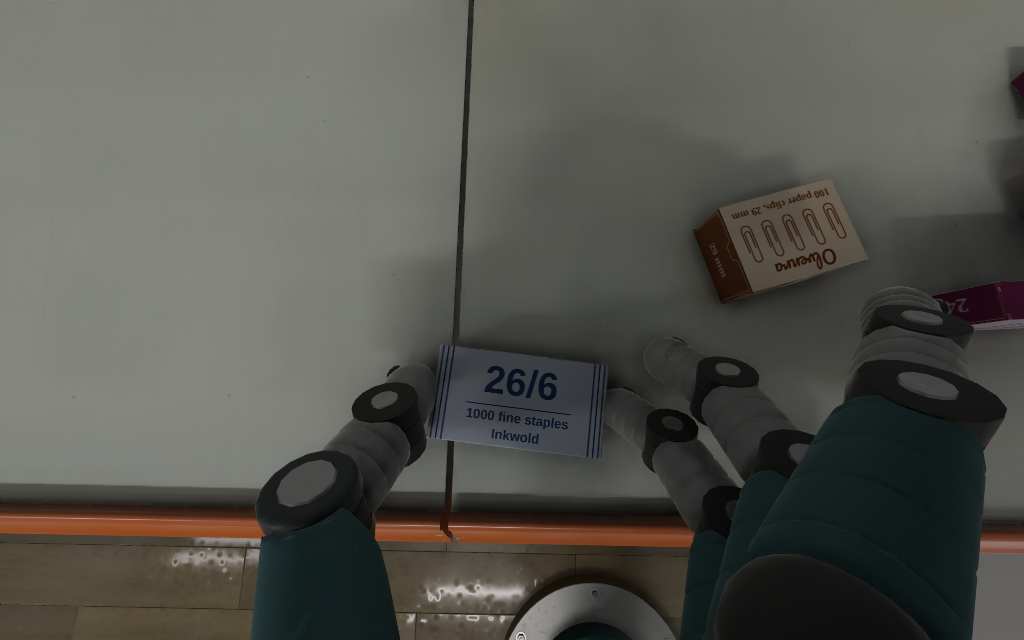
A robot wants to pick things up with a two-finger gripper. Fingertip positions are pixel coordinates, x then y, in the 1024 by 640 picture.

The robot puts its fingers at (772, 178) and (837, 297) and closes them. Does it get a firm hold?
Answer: Yes

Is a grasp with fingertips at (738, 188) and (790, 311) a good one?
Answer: Yes

